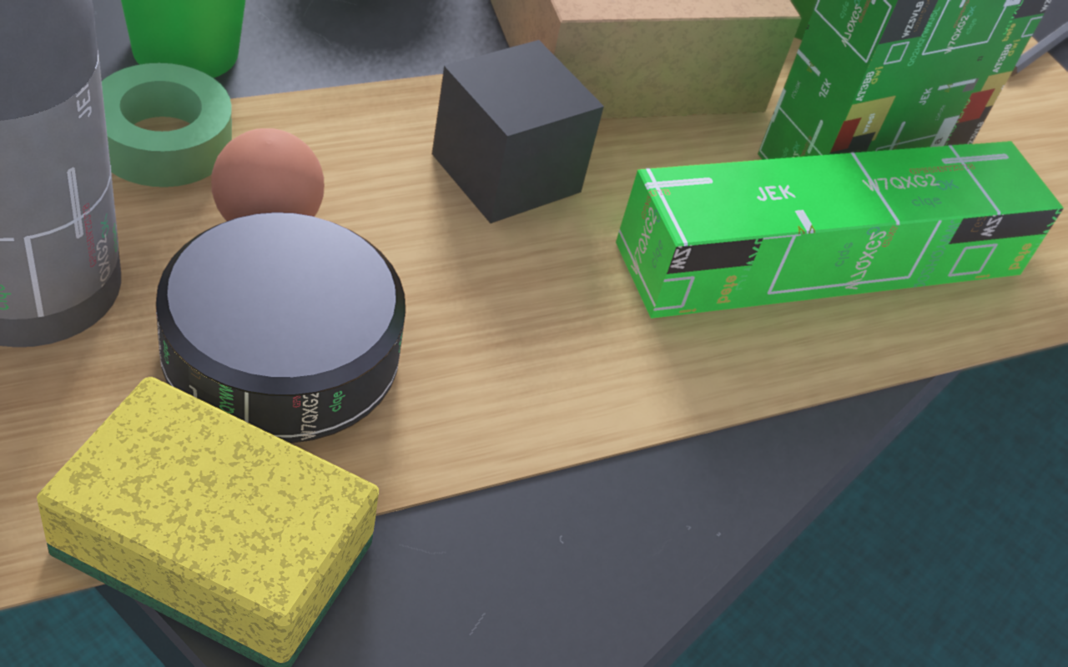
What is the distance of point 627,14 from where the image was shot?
0.547 m

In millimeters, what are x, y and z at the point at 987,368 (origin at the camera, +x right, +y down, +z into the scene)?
(643, 50, 1797)

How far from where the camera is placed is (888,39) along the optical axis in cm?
50.0

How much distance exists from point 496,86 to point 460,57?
9.7 cm

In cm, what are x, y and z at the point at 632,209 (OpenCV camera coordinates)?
(4.0, -5.0, 51.0)

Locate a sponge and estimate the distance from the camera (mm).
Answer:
[210, 522], 375 mm

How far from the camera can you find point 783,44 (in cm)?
57.9

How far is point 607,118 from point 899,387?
183 mm

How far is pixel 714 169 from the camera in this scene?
0.508m

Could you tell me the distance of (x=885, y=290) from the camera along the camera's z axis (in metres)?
0.539

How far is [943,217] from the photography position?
51.3 centimetres

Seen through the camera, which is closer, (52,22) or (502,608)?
(52,22)

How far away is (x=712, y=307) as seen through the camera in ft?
1.678

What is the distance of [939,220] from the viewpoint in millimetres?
512

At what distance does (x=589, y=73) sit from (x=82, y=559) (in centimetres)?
30.2

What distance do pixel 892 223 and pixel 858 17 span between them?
3.27 inches

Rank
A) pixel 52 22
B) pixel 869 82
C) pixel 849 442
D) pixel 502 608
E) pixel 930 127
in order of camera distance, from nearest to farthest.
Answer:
pixel 52 22 < pixel 502 608 < pixel 849 442 < pixel 869 82 < pixel 930 127
